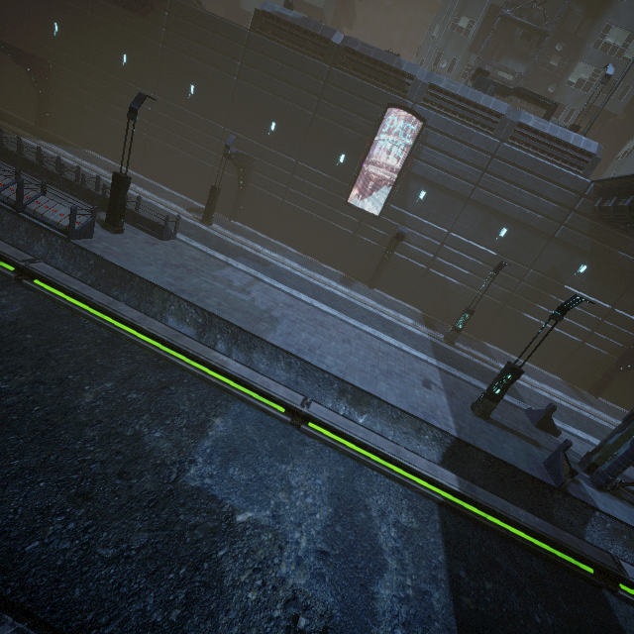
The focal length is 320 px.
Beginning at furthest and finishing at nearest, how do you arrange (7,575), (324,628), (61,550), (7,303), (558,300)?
(558,300)
(7,303)
(324,628)
(61,550)
(7,575)

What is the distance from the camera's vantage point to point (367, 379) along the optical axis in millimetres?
11688

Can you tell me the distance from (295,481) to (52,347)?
7.43 metres

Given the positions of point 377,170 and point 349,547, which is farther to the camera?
point 377,170

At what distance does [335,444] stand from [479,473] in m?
5.22

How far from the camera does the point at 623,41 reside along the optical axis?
27516 millimetres

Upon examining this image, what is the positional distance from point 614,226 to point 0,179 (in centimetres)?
3132

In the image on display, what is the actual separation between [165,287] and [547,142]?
77.2 ft

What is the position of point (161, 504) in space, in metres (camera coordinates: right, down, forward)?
(-3.08, 3.73, 6.30)

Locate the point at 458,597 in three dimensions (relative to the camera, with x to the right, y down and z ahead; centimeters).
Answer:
(316, 628, 709)

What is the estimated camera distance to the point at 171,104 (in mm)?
23547

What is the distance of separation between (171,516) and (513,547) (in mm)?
9275

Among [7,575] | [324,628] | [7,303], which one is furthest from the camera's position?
[7,303]

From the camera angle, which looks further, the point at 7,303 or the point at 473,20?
the point at 473,20

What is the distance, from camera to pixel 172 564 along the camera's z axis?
5.55 metres

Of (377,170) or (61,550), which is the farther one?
(377,170)

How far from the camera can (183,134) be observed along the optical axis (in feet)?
78.9

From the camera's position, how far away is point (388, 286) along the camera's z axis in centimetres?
2444

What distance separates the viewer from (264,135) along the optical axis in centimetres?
2302

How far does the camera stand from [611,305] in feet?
71.3

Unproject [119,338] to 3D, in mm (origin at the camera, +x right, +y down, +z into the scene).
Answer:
(-6186, 667, 9922)

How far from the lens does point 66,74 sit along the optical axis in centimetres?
2458

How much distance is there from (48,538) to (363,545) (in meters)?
6.05
